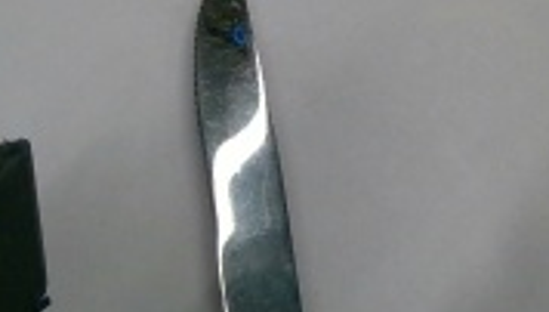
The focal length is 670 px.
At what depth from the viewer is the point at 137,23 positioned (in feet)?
0.53

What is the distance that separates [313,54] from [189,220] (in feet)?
0.17

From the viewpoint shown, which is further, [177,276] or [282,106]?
[282,106]

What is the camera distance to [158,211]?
0.14 metres

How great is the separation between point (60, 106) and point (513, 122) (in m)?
0.10

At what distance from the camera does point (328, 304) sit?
12.7 cm

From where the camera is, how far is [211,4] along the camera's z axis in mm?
160

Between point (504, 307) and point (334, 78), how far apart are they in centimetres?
6.2

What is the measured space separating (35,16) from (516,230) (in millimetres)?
121

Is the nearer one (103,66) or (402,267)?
(402,267)

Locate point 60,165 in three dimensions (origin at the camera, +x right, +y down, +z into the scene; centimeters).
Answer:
(-4.5, 0.2, 14.2)

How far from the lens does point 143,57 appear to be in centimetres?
15.7

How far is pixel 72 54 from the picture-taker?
0.516ft

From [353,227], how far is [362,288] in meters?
0.01

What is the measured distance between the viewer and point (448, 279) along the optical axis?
0.427 feet

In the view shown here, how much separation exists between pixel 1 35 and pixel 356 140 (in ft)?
0.29

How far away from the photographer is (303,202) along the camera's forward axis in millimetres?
138

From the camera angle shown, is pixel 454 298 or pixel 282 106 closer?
pixel 454 298

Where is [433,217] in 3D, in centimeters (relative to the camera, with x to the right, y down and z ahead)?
(3.3, 1.3, 13.7)

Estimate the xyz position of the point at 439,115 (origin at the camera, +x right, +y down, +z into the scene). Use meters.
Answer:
(0.037, -0.009, 0.149)

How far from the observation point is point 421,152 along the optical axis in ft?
0.47
